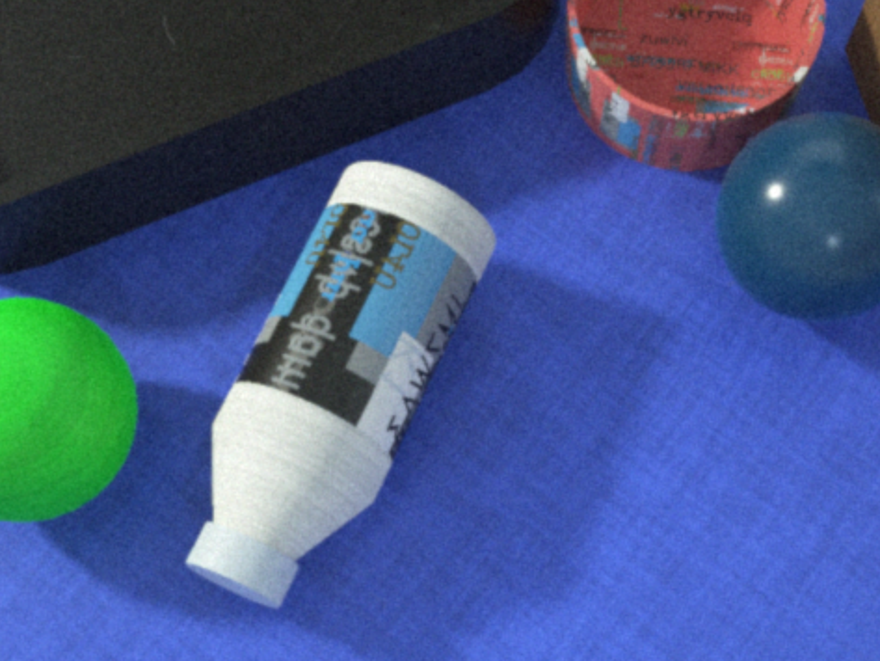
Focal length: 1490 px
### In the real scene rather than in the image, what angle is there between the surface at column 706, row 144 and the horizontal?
~88 deg.

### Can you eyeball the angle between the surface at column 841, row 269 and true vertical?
~39 deg.

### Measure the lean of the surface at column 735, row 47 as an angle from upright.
~90 deg.

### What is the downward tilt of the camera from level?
~69 deg.

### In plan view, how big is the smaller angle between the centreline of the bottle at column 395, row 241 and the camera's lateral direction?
~66 deg.

